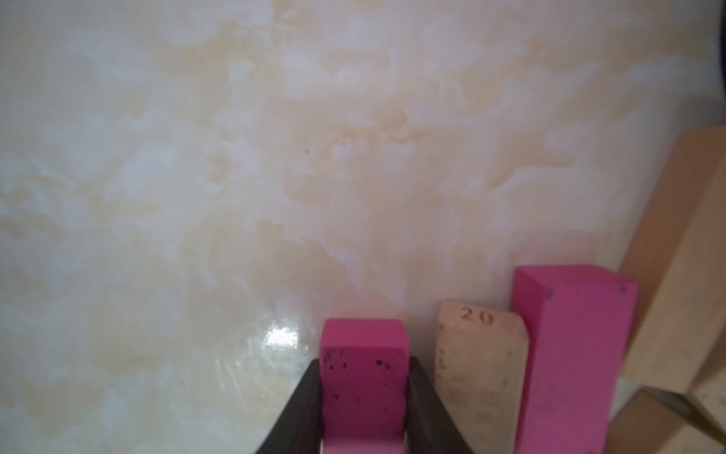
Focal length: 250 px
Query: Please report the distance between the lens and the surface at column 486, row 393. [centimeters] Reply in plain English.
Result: Along the camera's viewing axis, the surface at column 486, row 393 is 8.5 cm out.
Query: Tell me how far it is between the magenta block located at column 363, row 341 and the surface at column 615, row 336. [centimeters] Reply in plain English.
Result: From the magenta block located at column 363, row 341 to the surface at column 615, row 336 it is 8.0 cm.
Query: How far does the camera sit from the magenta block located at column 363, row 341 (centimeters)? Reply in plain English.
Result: The range from the camera to the magenta block located at column 363, row 341 is 8.1 cm.
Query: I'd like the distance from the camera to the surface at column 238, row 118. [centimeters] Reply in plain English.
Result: Along the camera's viewing axis, the surface at column 238, row 118 is 8.2 cm out.
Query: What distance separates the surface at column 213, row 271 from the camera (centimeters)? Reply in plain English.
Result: Judging by eye, the surface at column 213, row 271 is 9.2 cm from the camera.
